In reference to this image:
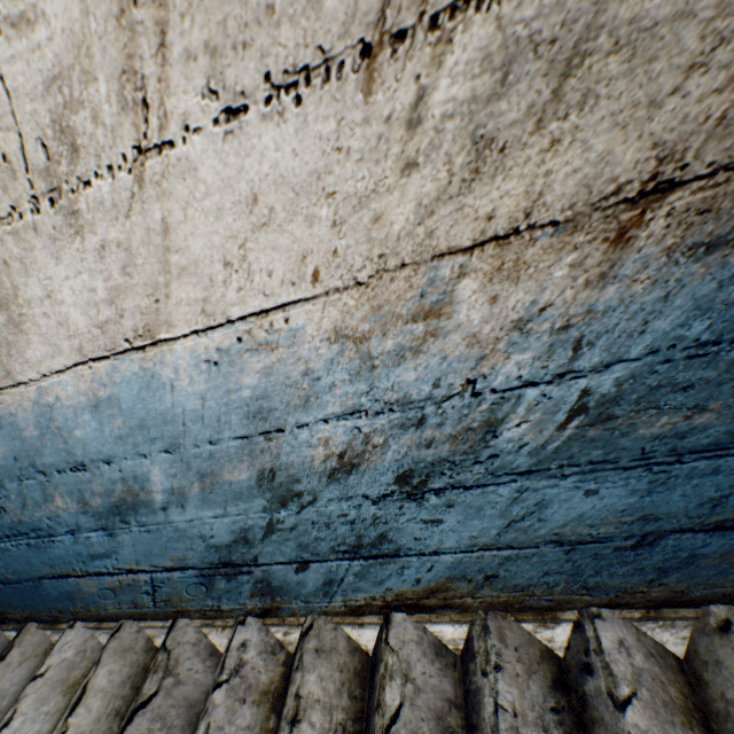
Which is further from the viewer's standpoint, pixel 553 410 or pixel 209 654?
pixel 209 654

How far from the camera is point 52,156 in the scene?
547mm

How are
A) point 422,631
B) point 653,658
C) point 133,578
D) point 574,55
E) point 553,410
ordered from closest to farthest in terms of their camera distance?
point 574,55 < point 553,410 < point 653,658 < point 422,631 < point 133,578

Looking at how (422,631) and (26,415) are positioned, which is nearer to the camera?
(26,415)

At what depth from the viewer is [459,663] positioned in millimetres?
1177

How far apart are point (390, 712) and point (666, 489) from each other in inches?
37.7

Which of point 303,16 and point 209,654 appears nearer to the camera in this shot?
point 303,16

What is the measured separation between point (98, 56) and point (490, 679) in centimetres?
155

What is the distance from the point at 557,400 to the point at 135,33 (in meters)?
0.83

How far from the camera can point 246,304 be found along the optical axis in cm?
65

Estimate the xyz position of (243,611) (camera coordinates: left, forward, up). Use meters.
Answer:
(0.47, 1.41, -0.94)

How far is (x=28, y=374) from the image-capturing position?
0.81m

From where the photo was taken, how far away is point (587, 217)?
0.51 meters

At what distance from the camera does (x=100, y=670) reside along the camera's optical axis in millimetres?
1454

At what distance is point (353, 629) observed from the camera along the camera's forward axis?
1309 mm

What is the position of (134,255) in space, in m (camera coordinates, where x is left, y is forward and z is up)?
(0.39, 0.62, 0.19)

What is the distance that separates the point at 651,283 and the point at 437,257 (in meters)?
0.32

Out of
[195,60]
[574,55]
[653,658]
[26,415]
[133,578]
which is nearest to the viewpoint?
[574,55]

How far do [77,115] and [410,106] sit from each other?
0.46 metres

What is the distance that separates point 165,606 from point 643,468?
172cm

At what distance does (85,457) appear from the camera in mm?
964

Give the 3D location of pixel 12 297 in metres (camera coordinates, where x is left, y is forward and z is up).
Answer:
(0.68, 0.70, 0.13)

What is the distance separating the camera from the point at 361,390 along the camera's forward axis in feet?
2.39
